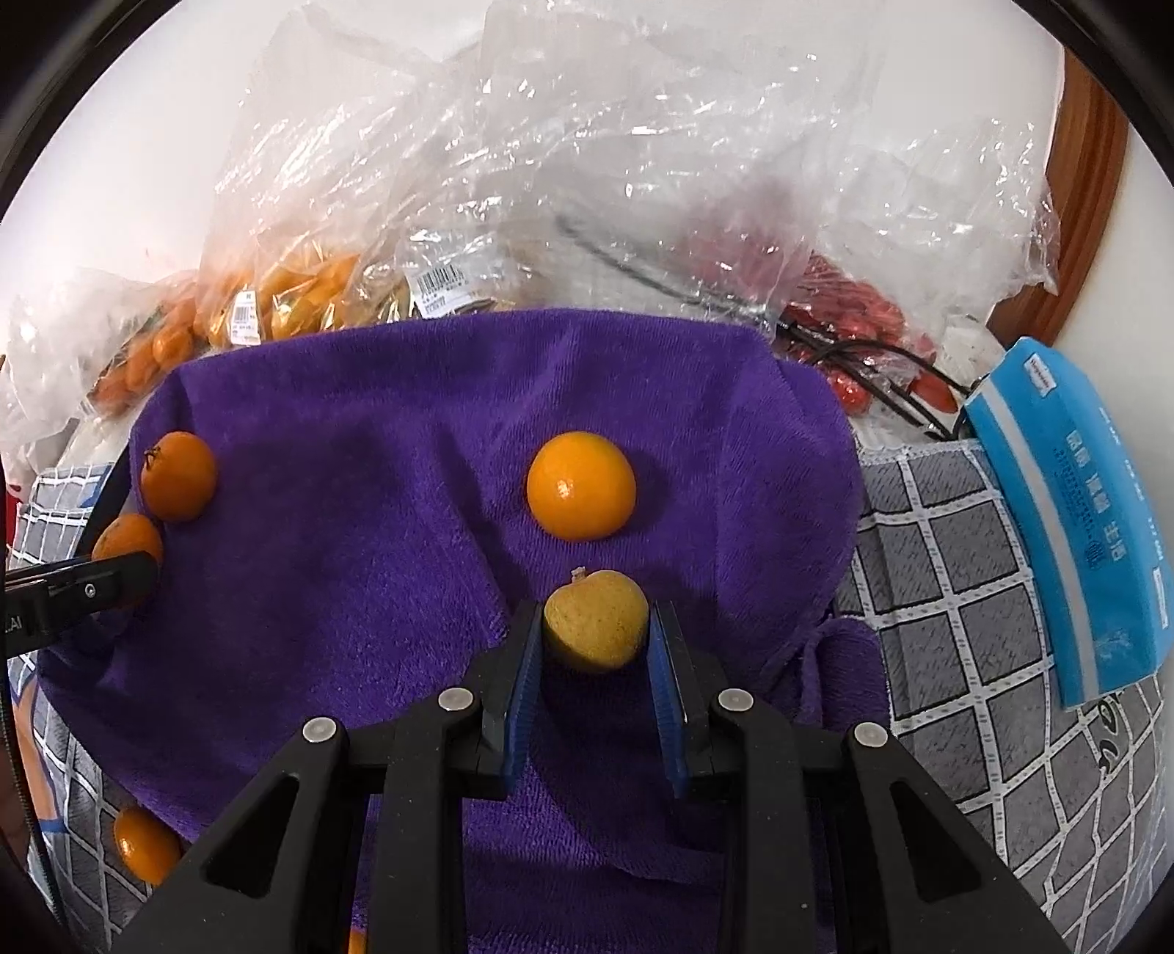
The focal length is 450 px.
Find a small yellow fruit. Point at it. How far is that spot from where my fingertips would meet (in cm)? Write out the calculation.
Where the fingertips would meet: at (599, 624), depth ≈ 12.9 cm
Small yellow fruit: at (596, 617), depth ≈ 10.8 cm
Ahead = object depth - fingertip depth = 10.8 - 12.9 = -2.1 cm
Right of the fingertips ≈ -0.1 cm
Down from the fingertips ≈ -0.8 cm
Straight-line distance = sqrt(ahead^2 + right^2 + down^2) = sqrt((-2.1)^2 + (-0.1)^2 + (-0.8)^2) = 2.2 cm
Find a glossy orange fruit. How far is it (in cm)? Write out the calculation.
Position in the image: (580, 481)
Edge pixels: (526, 486), (635, 486)
Apparent size = 635 - 526 = 109 px
Real size ≈ 3.3 cm
Distance = focal length * real size / apparent size = 450 * 3.3 / 109 = 13.6 cm
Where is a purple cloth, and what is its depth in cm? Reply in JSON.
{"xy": [368, 544], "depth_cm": 14.7}
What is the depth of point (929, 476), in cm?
15.6
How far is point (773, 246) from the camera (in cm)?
15.5
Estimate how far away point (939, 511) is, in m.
0.148
